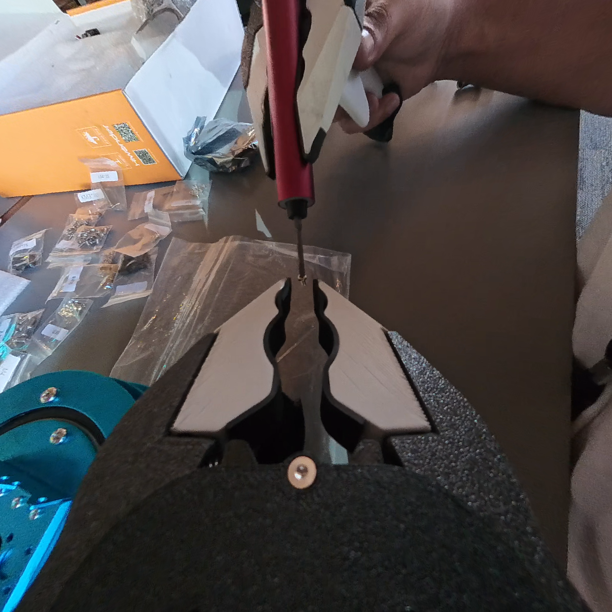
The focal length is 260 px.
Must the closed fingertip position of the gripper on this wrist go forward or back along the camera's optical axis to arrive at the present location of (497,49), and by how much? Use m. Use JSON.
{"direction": "forward", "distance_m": 0.052}

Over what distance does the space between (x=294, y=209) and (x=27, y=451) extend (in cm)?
15.2

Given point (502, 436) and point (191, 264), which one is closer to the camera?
point (502, 436)

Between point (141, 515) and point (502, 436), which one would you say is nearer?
point (141, 515)

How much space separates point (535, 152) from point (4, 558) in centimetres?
38.7

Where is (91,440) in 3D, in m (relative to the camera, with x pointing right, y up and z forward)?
(-0.083, -0.052, 0.100)

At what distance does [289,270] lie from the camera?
0.683 ft

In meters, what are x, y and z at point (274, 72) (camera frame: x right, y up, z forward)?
(-0.016, 0.116, 0.128)

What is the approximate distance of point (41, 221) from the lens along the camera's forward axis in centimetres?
30.8

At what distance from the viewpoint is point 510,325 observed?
161 mm

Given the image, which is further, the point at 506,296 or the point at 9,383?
the point at 9,383

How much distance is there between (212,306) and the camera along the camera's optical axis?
0.21 metres

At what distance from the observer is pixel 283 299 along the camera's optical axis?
0.12 meters

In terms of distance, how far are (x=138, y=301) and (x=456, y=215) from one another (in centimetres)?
27.6

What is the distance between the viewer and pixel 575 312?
0.16 metres

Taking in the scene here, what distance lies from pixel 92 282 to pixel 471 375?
1.035 feet

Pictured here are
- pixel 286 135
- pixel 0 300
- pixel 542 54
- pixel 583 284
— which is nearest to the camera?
pixel 286 135

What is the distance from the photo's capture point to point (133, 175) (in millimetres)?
288

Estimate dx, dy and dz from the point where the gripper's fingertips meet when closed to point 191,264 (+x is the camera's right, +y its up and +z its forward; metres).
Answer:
(-0.102, 0.023, 0.077)

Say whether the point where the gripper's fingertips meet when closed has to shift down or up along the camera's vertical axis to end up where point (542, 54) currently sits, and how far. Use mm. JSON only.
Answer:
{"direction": "up", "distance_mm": 183}

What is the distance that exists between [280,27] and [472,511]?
19.7 centimetres

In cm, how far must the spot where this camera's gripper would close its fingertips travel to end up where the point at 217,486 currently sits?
11.6

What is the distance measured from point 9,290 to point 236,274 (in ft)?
0.79

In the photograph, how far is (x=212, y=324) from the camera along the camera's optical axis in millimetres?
200

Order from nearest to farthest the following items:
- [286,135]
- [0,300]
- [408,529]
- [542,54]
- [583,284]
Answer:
[408,529] → [286,135] → [583,284] → [542,54] → [0,300]

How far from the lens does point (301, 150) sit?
129 mm

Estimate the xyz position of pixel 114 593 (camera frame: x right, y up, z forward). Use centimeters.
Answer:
(-2.8, -4.2, 3.8)
